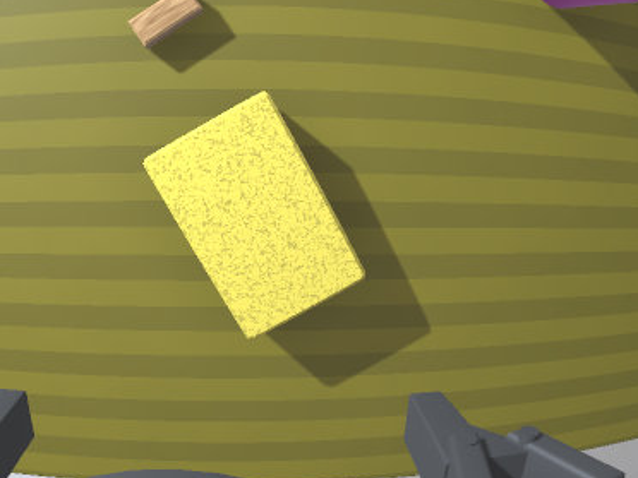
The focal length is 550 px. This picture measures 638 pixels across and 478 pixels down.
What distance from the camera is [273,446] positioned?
0.348m

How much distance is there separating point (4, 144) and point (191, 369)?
0.587 ft

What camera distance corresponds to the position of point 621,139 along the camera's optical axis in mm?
344

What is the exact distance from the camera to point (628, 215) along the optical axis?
1.169 ft

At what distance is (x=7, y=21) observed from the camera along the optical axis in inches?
10.55

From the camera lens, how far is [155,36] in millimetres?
272

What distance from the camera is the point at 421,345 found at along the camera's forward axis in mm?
349

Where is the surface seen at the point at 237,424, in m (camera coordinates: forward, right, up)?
(0.341, -0.051, -0.120)

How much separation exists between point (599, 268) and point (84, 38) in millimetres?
368

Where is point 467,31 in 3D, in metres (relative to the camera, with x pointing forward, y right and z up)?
(0.313, 0.093, 0.125)

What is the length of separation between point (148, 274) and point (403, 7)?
0.719 feet

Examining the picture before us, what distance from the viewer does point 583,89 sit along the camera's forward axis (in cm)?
33.2

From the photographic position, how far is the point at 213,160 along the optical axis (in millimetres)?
269
